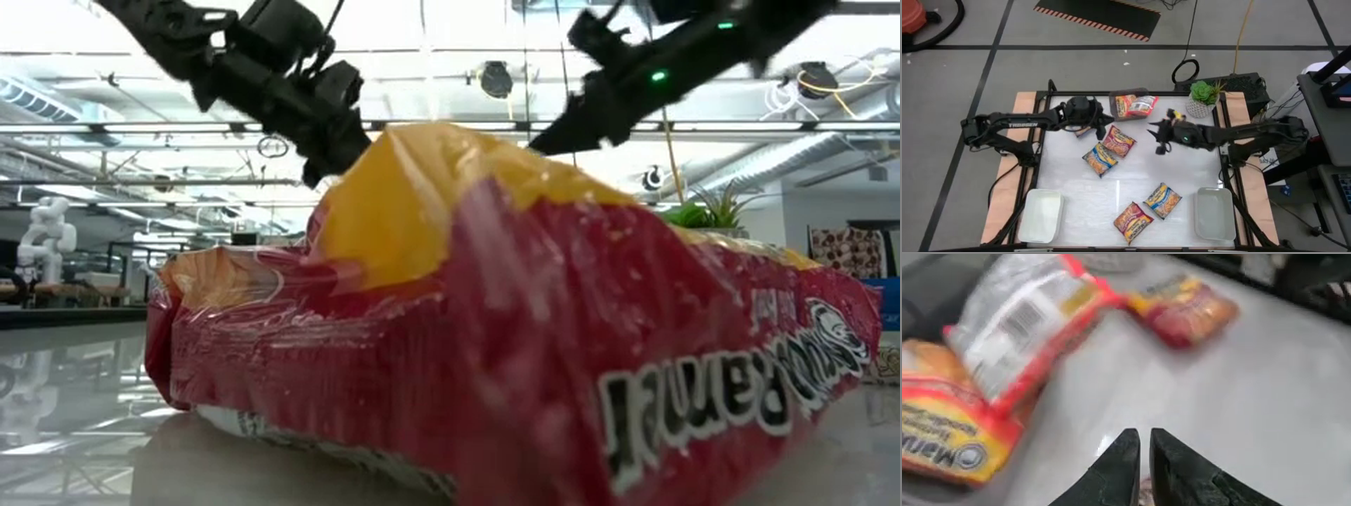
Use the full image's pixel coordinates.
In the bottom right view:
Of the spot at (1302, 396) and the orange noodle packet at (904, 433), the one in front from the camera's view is the orange noodle packet at (904, 433).
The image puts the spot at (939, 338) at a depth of 31.6 centimetres.
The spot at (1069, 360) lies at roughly 36.0 centimetres from the camera.
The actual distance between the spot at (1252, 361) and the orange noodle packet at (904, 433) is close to 38.0 centimetres.
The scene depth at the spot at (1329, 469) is 33.5 centimetres.
